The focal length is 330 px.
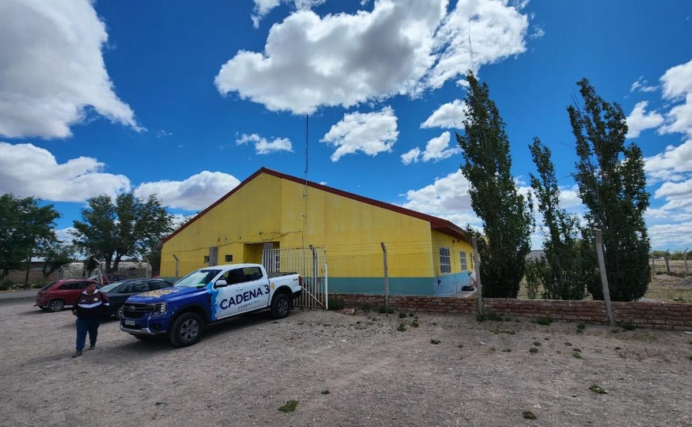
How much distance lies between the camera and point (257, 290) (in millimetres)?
9164

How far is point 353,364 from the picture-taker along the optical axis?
5680 mm

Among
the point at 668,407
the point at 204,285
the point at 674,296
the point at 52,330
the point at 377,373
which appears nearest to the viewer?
the point at 668,407

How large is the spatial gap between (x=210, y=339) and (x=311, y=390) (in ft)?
14.4

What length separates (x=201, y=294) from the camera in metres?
7.75

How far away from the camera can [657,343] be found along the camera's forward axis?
20.5 ft

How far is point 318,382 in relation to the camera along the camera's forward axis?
4.93 meters

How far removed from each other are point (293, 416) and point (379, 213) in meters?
9.37

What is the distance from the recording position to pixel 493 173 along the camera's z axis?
10.3 meters

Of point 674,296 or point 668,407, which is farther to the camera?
point 674,296

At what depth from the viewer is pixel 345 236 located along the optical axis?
1348 cm

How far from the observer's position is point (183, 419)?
3.96 m

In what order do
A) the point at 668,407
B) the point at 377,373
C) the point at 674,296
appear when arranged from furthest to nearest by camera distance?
the point at 674,296 > the point at 377,373 > the point at 668,407

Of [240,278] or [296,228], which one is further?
[296,228]

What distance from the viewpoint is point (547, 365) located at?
5348 mm

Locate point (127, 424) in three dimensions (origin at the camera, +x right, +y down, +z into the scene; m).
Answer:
(-2.62, 2.53, 3.93)

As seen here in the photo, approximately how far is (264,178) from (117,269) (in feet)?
75.9

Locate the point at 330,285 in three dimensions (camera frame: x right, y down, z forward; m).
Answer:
(-0.63, 2.94, 13.47)

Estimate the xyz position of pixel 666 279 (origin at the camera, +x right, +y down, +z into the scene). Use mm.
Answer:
(19375, 3987, 19828)

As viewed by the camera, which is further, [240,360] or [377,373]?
[240,360]

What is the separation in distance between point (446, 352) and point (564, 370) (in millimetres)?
1858

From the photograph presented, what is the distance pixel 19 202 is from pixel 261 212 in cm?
2385

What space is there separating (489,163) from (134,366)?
10.5 meters
